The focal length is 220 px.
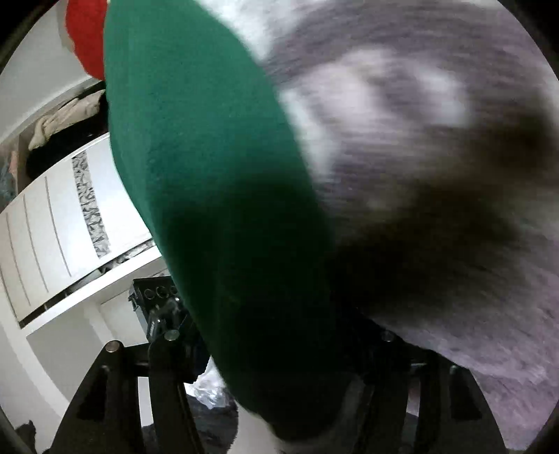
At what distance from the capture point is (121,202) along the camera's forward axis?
3.624ft

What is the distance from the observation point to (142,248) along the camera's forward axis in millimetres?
1264

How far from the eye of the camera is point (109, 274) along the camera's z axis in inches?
44.28

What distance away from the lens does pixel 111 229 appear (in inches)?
43.18

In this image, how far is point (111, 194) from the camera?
41.51 inches

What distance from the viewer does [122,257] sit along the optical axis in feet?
3.961
